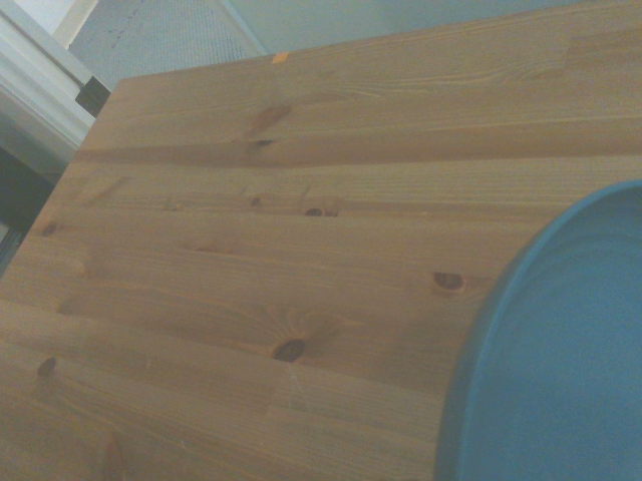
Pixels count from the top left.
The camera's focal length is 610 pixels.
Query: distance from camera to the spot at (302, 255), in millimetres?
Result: Depth: 541 millimetres.
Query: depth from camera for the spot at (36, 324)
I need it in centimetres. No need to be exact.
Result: 69 centimetres or so.
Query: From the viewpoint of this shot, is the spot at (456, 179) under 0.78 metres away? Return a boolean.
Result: True
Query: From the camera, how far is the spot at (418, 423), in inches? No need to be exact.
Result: 16 inches from the camera.
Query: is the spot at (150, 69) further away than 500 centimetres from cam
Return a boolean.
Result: False
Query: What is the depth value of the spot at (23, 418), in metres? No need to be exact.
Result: The camera is 0.62 metres from the spot at (23, 418).
